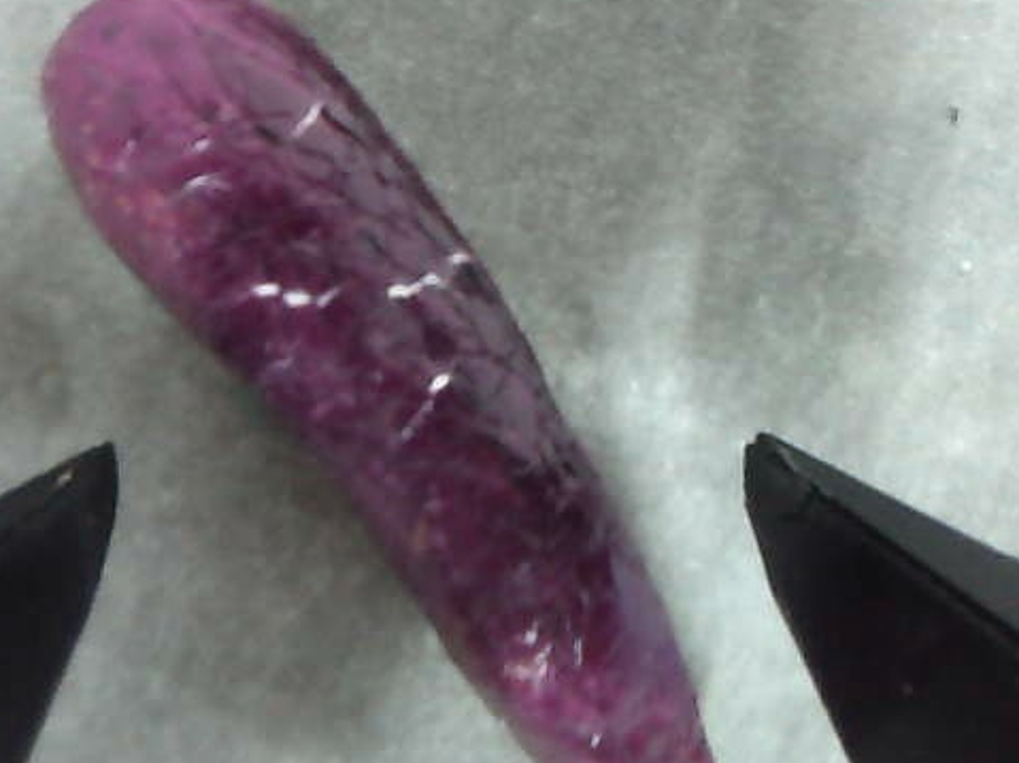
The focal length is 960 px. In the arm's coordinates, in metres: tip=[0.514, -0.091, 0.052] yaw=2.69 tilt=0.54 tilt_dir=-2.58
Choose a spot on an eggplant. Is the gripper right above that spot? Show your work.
Eggplant: at (358, 360)
Spot straight below the gripper: (435, 471)
Gap right in the picture ≈ -0.013 m
Gap up in the picture ≈ 0.016 m
Picture right, in the arm's axes = (cos(yaw), sin(yaw)) = (cos(2.69), sin(2.69)) = (-0.900, 0.436)
Picture up, in the arm's axes = (-sin(yaw), cos(yaw)) = (-0.436, -0.900)
Move = gap right × picture right + gap up × picture up = -0.013 × (-0.900, 0.436) + 0.016 × (-0.436, -0.900) = (0.005, -0.020) m
Goal = tip + move = (0.514, -0.091) + (0.005, -0.020) = (0.519, -0.111) m
Length of the move = √(0.005² + (-0.020)²) = 0.021 m
Lined up (within 0.02 m)? 0.021 ≥ 0.02, so no
